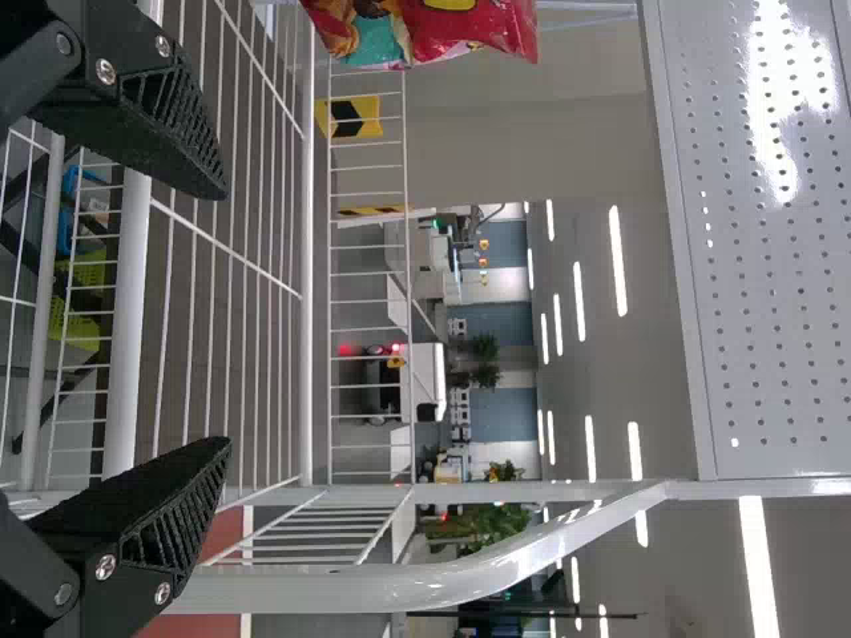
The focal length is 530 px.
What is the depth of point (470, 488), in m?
0.448
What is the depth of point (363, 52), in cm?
46.6
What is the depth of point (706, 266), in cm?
46.9
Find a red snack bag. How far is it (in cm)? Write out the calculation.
Location: (503, 25)
Edge pixels: (410, 31), (536, 31)
Size in pixels = 536 − 410 = 126 px
Actual size ≈ 10.9 cm
Distance from the camera = focal length × actual size / size in pixels = 530 × 10.9 / 126 = 45.8 cm
